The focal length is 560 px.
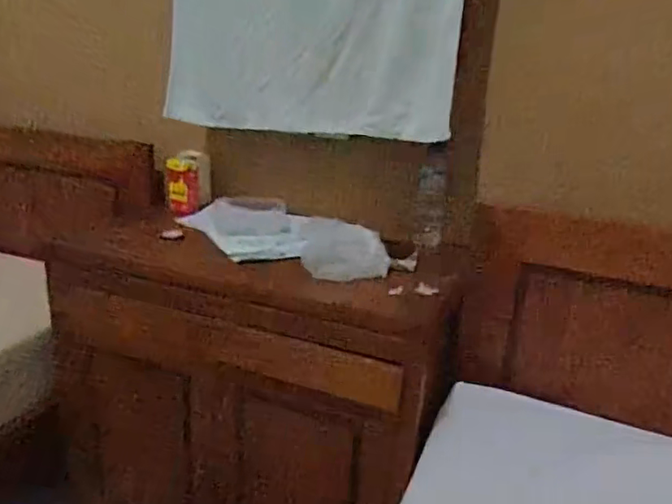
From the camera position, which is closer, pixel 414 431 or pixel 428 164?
pixel 414 431

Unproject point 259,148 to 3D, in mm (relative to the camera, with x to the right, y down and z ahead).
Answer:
(-178, -242, 1321)

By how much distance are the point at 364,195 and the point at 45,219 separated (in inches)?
35.17

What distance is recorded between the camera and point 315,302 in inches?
40.79

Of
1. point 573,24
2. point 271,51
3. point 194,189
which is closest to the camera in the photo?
point 573,24

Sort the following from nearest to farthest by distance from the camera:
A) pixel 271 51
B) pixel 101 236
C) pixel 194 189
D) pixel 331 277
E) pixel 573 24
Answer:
pixel 573 24
pixel 331 277
pixel 271 51
pixel 194 189
pixel 101 236

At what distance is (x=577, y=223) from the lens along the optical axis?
92.4 cm

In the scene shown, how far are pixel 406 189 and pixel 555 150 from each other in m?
0.366

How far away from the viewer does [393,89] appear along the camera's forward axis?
1.066 m

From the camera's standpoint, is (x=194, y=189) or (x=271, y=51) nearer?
(x=271, y=51)

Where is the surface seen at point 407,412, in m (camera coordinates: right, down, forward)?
(0.120, 0.269, 0.941)

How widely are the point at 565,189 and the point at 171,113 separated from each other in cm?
83.1

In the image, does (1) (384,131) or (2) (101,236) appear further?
(2) (101,236)

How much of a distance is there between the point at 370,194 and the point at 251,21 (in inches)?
17.30

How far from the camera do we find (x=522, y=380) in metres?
1.018

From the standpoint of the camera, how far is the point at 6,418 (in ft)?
3.910

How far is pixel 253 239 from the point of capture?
1226 mm

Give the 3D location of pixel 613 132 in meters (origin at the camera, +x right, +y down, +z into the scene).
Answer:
(0.425, -0.182, 0.855)

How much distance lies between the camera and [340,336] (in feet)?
3.336

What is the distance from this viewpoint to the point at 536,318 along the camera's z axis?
3.264ft

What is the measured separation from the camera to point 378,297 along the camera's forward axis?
0.987m

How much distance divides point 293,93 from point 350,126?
0.469ft

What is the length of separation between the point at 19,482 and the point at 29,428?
0.124 meters
